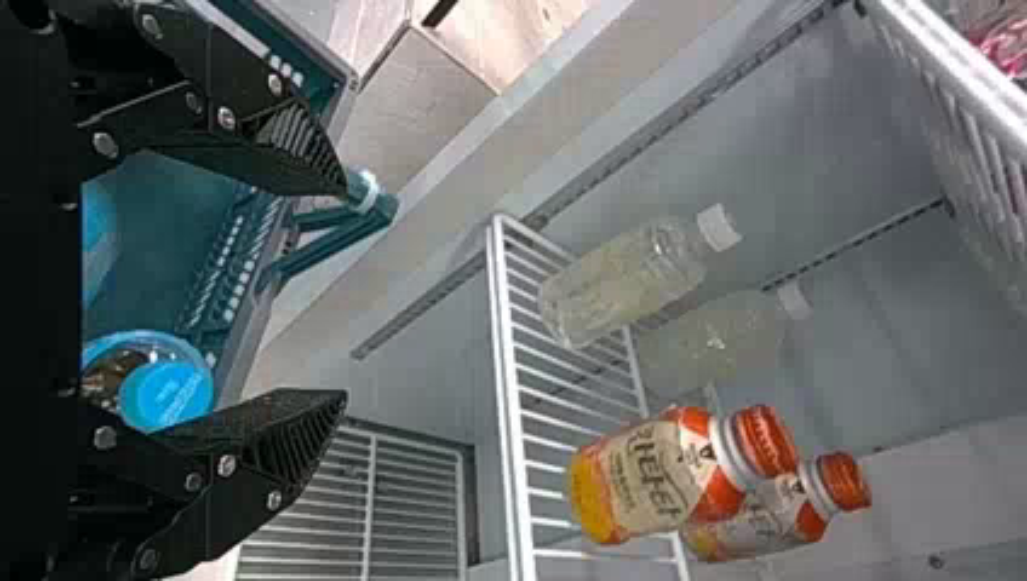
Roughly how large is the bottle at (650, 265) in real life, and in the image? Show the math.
Actual size ≈ 15.2 cm
Endpoints: (545, 323), (730, 222)
Apparent size = √((730 - 545)² + (323 - 222)²) = 211 px
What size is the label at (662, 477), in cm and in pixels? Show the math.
Actual size ≈ 5.7 cm
Endpoints: (649, 425), (675, 529)
Apparent size = √((675 - 649)² + (529 - 425)²) = 107 px
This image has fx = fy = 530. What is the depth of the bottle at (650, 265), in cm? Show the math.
Distance = focal length · actual size / apparent size = 530 · 15.2 / 211 = 38.2 cm
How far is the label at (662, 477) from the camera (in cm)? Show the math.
Distance = focal length · actual size / apparent size = 530 · 5.7 / 107 = 28.2 cm
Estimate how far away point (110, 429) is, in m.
0.099
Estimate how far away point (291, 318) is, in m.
0.548
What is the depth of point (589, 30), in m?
0.339
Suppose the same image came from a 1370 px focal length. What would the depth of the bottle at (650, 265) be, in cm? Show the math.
Distance = focal length · actual size / apparent size = 1370 · 15.2 / 211 = 98.7 cm
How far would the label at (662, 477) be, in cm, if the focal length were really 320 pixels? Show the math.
Distance = focal length · actual size / apparent size = 320 · 5.7 / 107 = 17.0 cm
